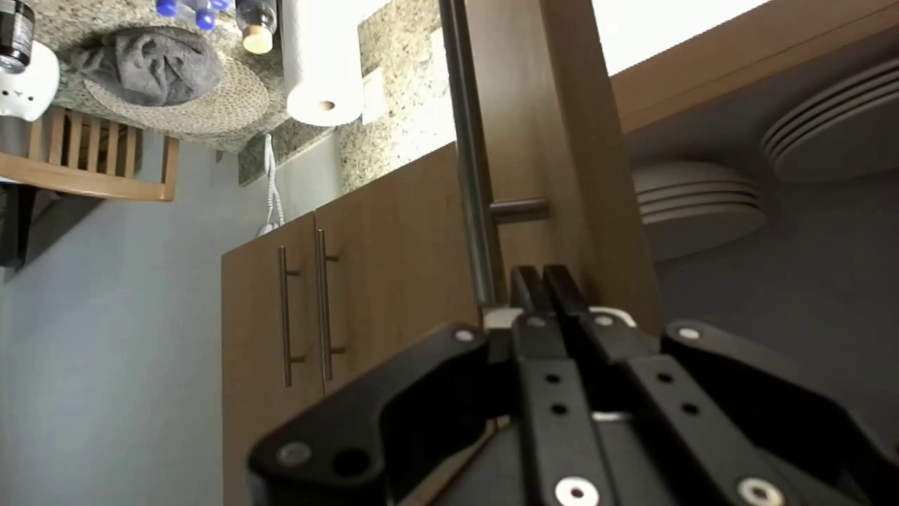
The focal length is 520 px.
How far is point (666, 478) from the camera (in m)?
0.083
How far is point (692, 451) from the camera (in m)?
0.079
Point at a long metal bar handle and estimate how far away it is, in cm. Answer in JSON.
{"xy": [285, 273], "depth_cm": 75.3}
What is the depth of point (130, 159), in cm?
154.0
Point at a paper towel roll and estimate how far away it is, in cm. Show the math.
Location: (319, 32)
Endpoints: (284, 64), (359, 59)
Apparent size = √((359 − 284)² + (64 − 59)²) = 75 px
Physical size ≈ 14.8 cm
Distance = focal length × physical size ÷ apparent size = 520 × 14.8 ÷ 75 = 102.6 cm
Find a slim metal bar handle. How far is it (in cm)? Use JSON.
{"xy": [520, 211], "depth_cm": 19.5}
